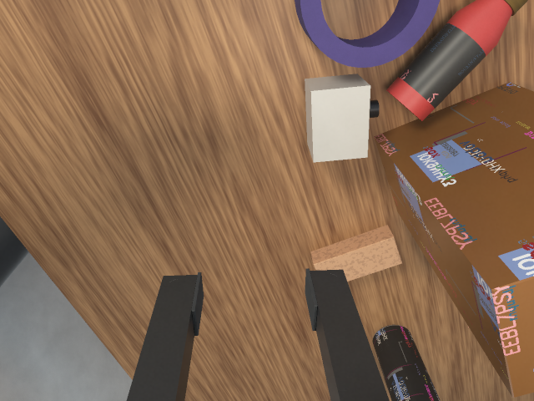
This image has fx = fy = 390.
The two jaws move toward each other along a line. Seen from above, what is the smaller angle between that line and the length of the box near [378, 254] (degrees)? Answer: ~23 degrees
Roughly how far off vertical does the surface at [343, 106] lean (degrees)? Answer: ~90 degrees
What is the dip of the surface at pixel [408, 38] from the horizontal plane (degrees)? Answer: ~0 degrees
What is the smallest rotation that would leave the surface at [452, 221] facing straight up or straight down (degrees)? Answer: ~90 degrees
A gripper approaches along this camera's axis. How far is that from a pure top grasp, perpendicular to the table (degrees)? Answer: ~29 degrees
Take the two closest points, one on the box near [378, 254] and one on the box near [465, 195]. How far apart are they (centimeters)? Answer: ~2 cm
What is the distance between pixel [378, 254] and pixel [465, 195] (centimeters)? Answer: ~19 cm
